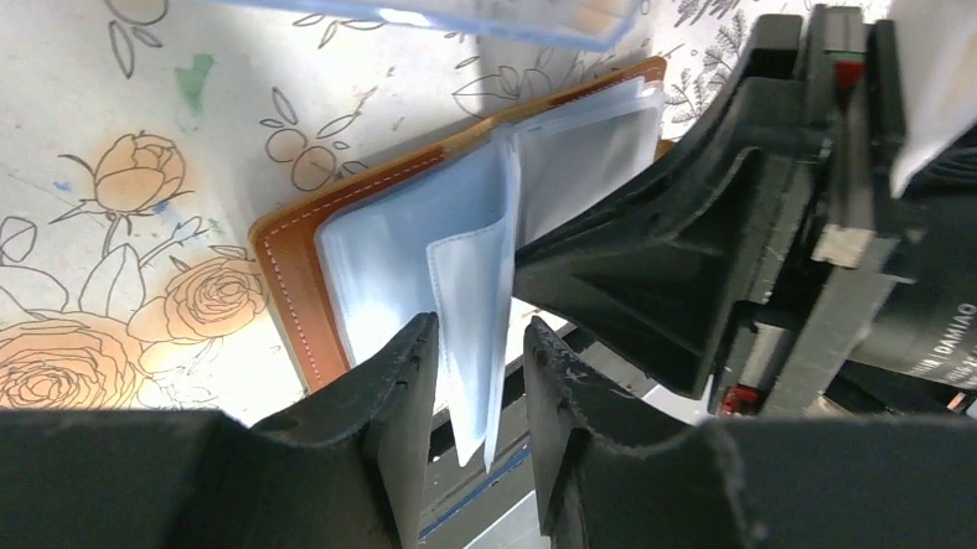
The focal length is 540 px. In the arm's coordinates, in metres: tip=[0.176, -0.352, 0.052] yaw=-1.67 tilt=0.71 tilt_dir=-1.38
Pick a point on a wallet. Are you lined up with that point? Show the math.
Wallet: pixel (397, 242)
Going straight down, the gripper lands at: (448, 296)
Offset right in the picture: about -0.006 m
Offset up in the picture: about 0.014 m
Picture right, in the arm's axes = (cos(yaw), sin(yaw)) = (cos(-1.67), sin(-1.67)) = (-0.099, -0.995)
Picture up, in the arm's axes = (-sin(yaw), cos(yaw)) = (0.995, -0.099)
Move = offset right * picture right + offset up * picture up = -0.006 * (-0.099, -0.995) + 0.014 * (0.995, -0.099) = (0.015, 0.005) m
New position = tip + move = (0.176, -0.352) + (0.015, 0.005) = (0.191, -0.347) m
Length of the move = sqrt(0.015^2 + 0.005^2) = 0.016 m
Lined up (within 0.02 m)? 0.016 < 0.02, so yes
